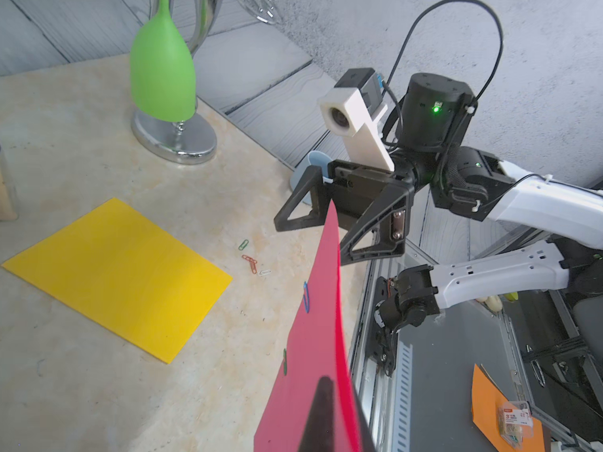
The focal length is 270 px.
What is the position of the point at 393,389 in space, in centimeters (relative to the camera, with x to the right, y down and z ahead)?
(17.4, 28.8, 47.4)

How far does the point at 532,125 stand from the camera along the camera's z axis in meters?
0.536

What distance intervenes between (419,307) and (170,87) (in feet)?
1.670

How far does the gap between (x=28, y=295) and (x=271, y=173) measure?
0.442 metres

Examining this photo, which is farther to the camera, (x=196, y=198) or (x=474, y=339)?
(x=474, y=339)

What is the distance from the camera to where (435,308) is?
1.495 ft

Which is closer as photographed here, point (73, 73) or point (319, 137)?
point (73, 73)

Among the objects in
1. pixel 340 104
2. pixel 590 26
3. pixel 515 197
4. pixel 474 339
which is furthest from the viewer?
pixel 474 339

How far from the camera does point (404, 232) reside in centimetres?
23.1

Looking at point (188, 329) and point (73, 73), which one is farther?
point (73, 73)

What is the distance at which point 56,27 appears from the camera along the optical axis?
1.678 feet

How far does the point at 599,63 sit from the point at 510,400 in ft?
2.391

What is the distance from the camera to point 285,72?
0.656 m

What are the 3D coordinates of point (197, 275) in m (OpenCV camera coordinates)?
(-0.158, 0.073, 0.428)

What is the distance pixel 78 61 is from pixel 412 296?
74.8 centimetres

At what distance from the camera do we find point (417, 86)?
0.245 m

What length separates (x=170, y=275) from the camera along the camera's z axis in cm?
41.0

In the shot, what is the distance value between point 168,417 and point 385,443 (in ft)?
1.081

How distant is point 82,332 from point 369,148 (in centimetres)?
37.1

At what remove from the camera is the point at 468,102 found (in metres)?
0.243

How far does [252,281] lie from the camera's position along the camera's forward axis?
18.42 inches

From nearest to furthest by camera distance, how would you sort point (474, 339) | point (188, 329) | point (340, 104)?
point (340, 104) → point (188, 329) → point (474, 339)

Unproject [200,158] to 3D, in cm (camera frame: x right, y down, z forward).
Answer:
(-19.4, -12.4, 55.3)
